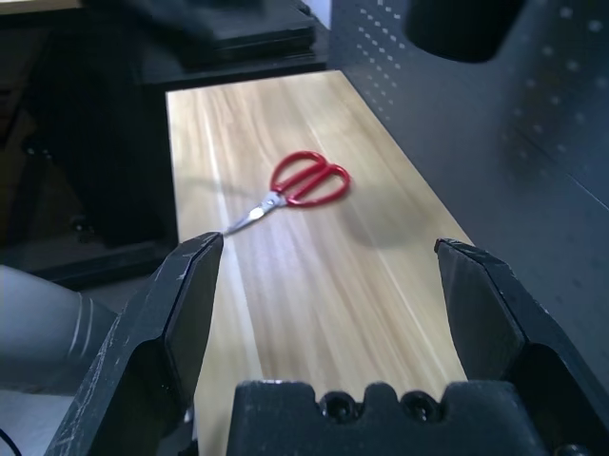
i need the depth for pixel [580, 342]
Answer in centimeters. Answer: around 28.2 centimetres
what depth is pixel [294, 109] at
Answer in centimeters. Answer: around 56.1 centimetres
From the camera, how far is pixel [480, 125], in centimeters? Answer: around 34.1 centimetres
From where this photo was taken, how far away is pixel [338, 356], in centimeters? Answer: around 30.5 centimetres
Find which of pixel [54, 243] and pixel [269, 226] lies farther from the camera. Answer: pixel [54, 243]
I'm wondering how far pixel [580, 342] is from pixel [480, 125]. Answer in centimeters. Answer: around 19.6 centimetres
